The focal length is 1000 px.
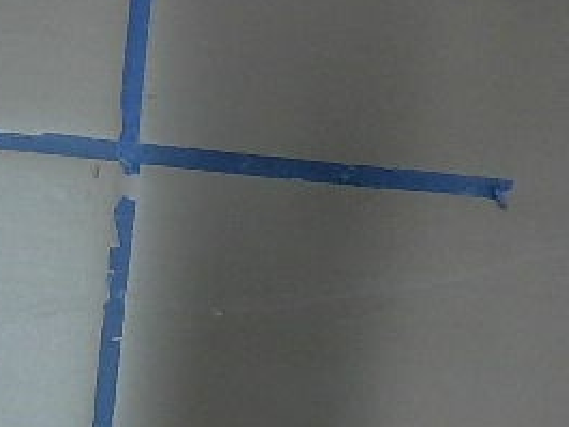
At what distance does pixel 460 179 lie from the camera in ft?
1.600

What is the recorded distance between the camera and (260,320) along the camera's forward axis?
19.08 inches

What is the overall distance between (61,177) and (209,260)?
8.1cm

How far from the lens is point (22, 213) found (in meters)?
0.463

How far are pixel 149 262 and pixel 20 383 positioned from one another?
0.283 feet

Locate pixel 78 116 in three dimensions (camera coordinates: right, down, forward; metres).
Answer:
(-0.097, -0.046, 0.461)

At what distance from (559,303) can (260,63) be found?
0.187 metres

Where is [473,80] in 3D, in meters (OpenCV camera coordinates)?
(0.088, -0.063, 0.483)

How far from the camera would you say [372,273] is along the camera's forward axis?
48.9 centimetres

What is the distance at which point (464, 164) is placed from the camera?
487 mm

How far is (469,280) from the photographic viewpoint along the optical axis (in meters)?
0.495

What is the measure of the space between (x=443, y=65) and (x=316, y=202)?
0.088 metres

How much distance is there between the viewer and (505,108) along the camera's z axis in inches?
19.15

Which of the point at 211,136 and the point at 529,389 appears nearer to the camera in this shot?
the point at 211,136

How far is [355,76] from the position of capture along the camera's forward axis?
1.560 feet

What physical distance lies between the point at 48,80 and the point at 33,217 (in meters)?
0.065

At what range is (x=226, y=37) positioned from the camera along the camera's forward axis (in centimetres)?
46.5

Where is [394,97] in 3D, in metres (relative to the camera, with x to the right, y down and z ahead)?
(0.051, -0.055, 0.479)

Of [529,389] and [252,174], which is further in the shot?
[529,389]
